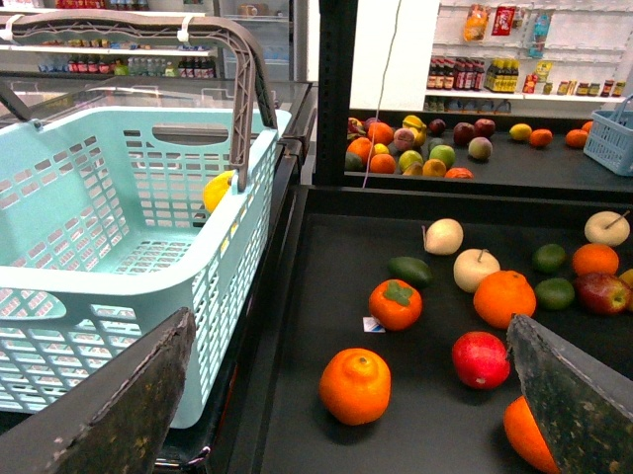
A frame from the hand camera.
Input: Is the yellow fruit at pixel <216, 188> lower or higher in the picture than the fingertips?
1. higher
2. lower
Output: 1.
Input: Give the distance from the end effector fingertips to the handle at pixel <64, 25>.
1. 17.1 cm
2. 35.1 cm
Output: 2.
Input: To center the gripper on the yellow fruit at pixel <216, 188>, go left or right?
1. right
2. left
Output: 2.
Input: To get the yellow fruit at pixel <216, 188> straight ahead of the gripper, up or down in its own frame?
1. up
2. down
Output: 2.
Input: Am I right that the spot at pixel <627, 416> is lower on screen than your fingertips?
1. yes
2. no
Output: 1.
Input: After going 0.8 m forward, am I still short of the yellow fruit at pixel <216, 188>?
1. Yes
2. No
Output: 2.
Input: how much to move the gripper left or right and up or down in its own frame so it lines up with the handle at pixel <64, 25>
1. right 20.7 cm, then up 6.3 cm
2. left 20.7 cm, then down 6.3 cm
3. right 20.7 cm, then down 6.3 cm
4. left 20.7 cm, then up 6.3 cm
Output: 4.
